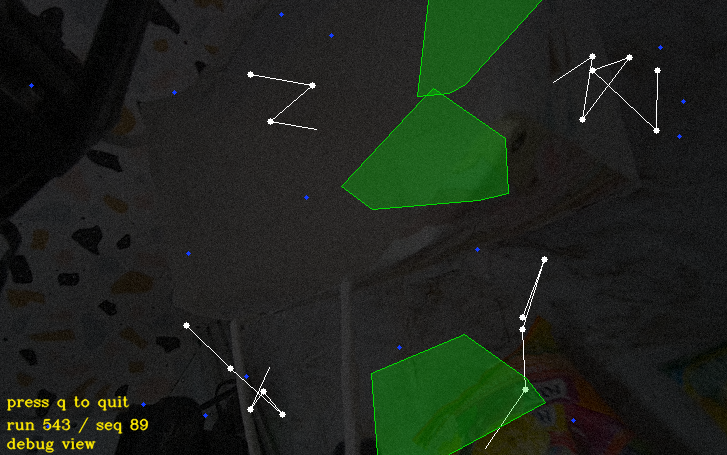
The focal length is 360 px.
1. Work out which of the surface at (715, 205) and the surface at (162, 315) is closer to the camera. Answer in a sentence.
Of the two, the surface at (715, 205) and the surface at (162, 315), the one nearest the camera is the surface at (715, 205).
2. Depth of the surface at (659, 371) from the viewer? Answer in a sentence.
Along the camera's viewing axis, the surface at (659, 371) is 21.8 centimeters out.
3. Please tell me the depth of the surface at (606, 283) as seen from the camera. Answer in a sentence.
Relative to the camera, the surface at (606, 283) sits at a depth of 26.1 centimeters.
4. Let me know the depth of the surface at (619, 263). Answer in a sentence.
The camera sees the surface at (619, 263) at a depth of 26.2 centimeters.
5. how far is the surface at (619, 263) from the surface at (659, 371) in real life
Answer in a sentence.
The vector from the surface at (659, 371) to the surface at (619, 263) has a length of 7.3 centimeters.
